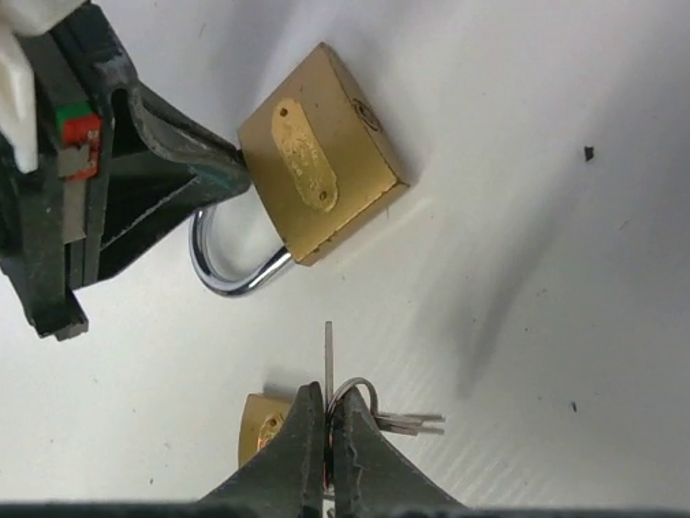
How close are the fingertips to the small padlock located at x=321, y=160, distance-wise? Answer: ~9.9 cm
